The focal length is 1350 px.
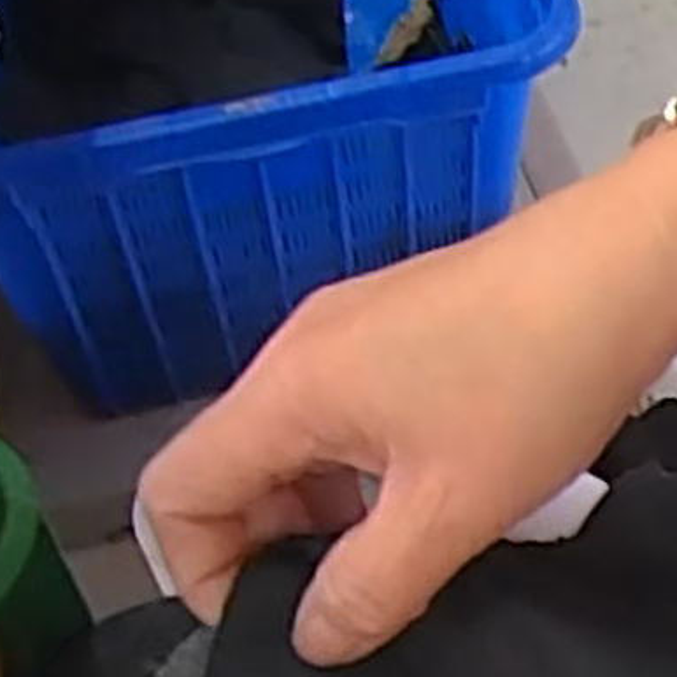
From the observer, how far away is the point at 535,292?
0.274m

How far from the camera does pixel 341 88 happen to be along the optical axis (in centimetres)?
93.4

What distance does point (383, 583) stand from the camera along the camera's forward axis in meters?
0.295

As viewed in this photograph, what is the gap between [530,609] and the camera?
306 millimetres

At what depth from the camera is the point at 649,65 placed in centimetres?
146.7

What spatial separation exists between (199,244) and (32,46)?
0.450 metres

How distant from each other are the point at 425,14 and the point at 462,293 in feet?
3.465

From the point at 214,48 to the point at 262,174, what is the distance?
430mm

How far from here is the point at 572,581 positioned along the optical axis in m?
0.320

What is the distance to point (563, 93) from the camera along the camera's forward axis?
55.25 inches

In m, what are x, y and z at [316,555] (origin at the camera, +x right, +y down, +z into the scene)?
(-0.005, 0.051, 0.321)

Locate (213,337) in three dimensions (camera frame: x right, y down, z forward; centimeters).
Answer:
(-10.7, -0.1, 119.7)

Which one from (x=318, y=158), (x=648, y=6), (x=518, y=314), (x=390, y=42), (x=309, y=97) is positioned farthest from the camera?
(x=648, y=6)

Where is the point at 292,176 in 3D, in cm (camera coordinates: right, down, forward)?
(-3.4, -12.4, 103.4)

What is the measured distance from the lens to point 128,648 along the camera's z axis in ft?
1.163

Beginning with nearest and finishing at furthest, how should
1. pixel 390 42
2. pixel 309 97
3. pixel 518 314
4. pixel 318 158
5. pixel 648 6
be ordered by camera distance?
pixel 518 314
pixel 309 97
pixel 318 158
pixel 390 42
pixel 648 6

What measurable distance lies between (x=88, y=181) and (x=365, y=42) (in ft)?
1.501

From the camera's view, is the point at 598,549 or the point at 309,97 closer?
the point at 598,549

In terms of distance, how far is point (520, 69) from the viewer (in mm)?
956

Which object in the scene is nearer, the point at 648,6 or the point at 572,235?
the point at 572,235

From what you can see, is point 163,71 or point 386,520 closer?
point 386,520

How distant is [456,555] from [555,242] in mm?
71

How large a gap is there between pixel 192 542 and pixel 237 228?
76.2 centimetres
